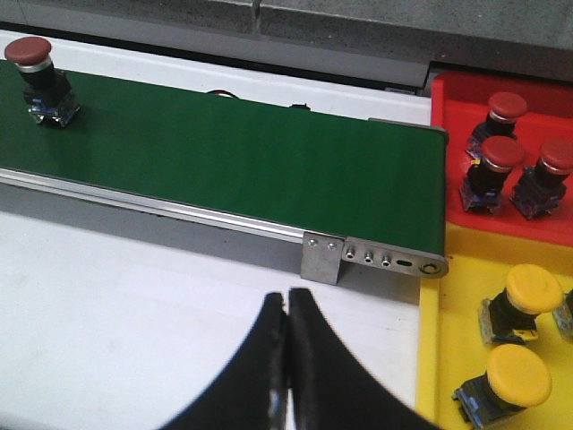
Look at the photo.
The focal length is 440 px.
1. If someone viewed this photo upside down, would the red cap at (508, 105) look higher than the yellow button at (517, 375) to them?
no
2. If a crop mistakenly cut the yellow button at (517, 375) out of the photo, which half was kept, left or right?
left
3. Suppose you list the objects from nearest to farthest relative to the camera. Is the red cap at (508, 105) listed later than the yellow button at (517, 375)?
yes
